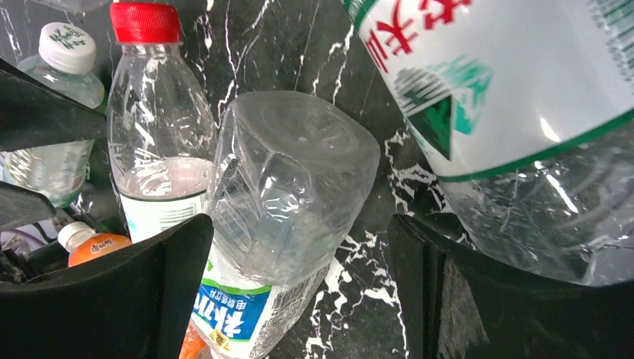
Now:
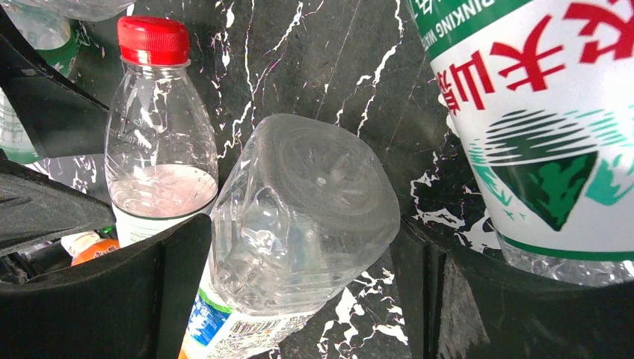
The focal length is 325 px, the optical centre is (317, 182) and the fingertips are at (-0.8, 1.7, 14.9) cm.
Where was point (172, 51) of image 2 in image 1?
[163, 28]
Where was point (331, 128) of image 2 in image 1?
[307, 94]
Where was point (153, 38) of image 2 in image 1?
[145, 17]
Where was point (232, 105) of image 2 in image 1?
[216, 85]
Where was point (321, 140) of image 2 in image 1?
[298, 107]
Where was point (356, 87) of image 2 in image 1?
[329, 56]
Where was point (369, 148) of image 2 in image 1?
[344, 113]
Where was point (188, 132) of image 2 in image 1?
[185, 112]
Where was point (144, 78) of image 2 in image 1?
[140, 58]
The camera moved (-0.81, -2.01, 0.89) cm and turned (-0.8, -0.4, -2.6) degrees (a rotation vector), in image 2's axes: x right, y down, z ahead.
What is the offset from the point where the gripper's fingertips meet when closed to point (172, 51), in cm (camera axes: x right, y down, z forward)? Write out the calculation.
In image 1: (163, 28)
Lens distortion: small
With the camera's turn undone = (163, 28) rotated by (0.8, 0.4, 2.6) degrees = (172, 16)
Disparity in y = 16 - 51 = -35 px
Pixels from centre = 16 - 182 = -166 px
Depth = (focal length * move down - pixels from centre * move ahead) / disparity = (325 * (-2.01) - (-166) * 0.89) / (-35) = (-653.25 - (-147.74)) / (-35) = -505.51 / (-35) = 14.4 cm
Right of the camera = (x - centre x) * depth / focal length = (172 - 317) * 14.4 / 325 = -6.4 cm
Down from the camera = (y - centre y) * depth / focal length = (51 - 182) * 14.4 / 325 = -5.8 cm
Offset = (right, down, depth) - fingertips = (-6.4, -5.8, 14.4) - (-0.8, 1.7, 14.9) = (-5.6, -7.5, -0.5) cm
Between the fingers? no
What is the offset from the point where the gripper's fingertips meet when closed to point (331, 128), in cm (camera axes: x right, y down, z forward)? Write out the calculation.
In image 1: (307, 94)
Lens distortion: small
With the camera's turn undone = (307, 94) rotated by (0.8, 0.4, 2.6) degrees = (313, 89)
Disparity in y = 89 - 128 = -39 px
Pixels from centre = 89 - 182 = -93 px
Depth = (focal length * move down - pixels from centre * move ahead) / disparity = (325 * (-2.01) - (-93) * 0.89) / (-39) = (-653.25 - (-82.77)) / (-39) = -570.48 / (-39) = 14.6 cm
Right of the camera = (x - centre x) * depth / focal length = (331 - 317) * 14.6 / 325 = 0.6 cm
Down from the camera = (y - centre y) * depth / focal length = (128 - 182) * 14.6 / 325 = -2.4 cm
Offset = (right, down, depth) - fingertips = (0.6, -2.4, 14.6) - (-0.8, 1.7, 14.9) = (1.4, -4.1, -0.3) cm
Between the fingers? no
